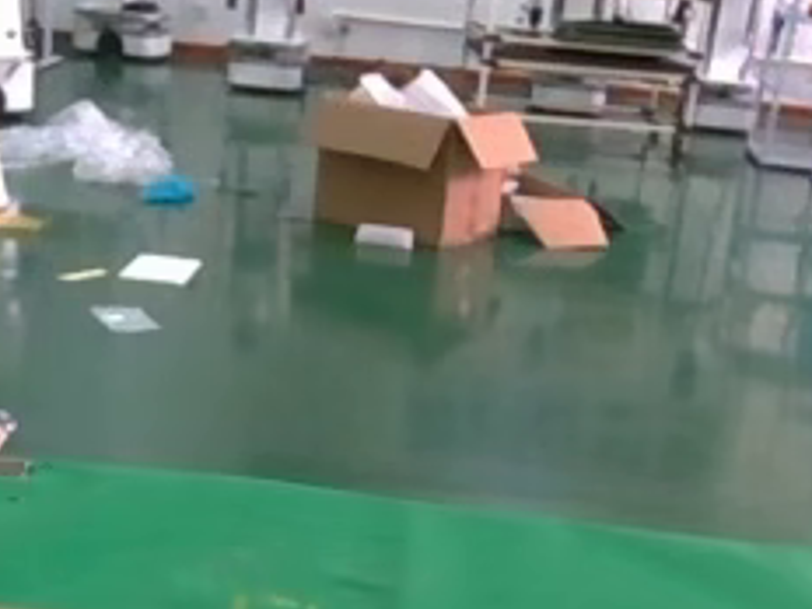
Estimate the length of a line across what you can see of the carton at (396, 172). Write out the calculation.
Real size ≈ 58.5 cm
Edge pixels: (318, 164), (503, 185)
Size in pixels = √((503 - 318)² + (185 - 164)²) = 186 px
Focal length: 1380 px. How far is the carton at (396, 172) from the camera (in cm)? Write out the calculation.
Depth = focal length × real size / size in pixels = 1380 × 58.5 / 186 = 434.0 cm
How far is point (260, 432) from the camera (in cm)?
299.5
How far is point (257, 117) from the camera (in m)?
5.681
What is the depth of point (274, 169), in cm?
499.1
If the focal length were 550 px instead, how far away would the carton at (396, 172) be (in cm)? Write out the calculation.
Depth = focal length × real size / size in pixels = 550 × 58.5 / 186 = 173.0 cm
